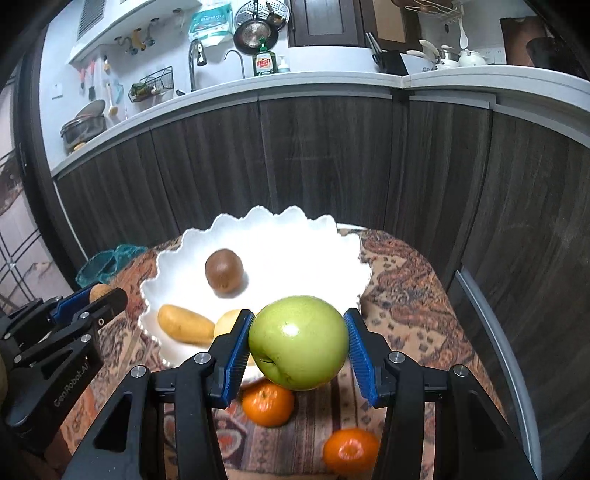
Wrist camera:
(1) Estimate the distance between the camera and point (423, 245). Give it in centimetres.
Solution: 55.8 cm
(2) Tell me which of point (452, 364) and point (111, 332) sits nearer to the lens.
Solution: Point (452, 364)
(3) Is point (156, 206) less than 47 cm out from the lens?
Solution: No
(4) I need to know if point (444, 93) is closer than 10 cm to the camera.
Solution: No
